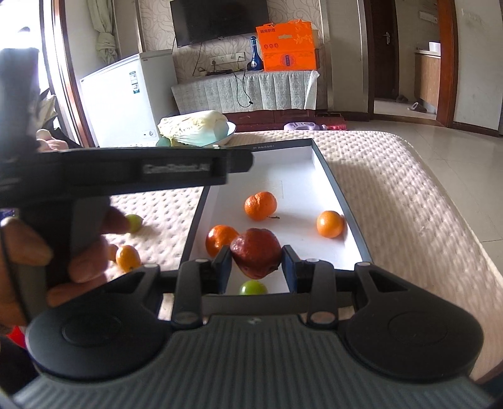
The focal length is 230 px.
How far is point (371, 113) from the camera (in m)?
1.928
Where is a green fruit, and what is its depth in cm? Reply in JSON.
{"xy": [252, 287], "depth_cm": 19.1}
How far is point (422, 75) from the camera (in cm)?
223.5
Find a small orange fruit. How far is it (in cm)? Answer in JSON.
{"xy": [261, 205], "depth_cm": 28.0}
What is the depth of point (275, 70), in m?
1.594
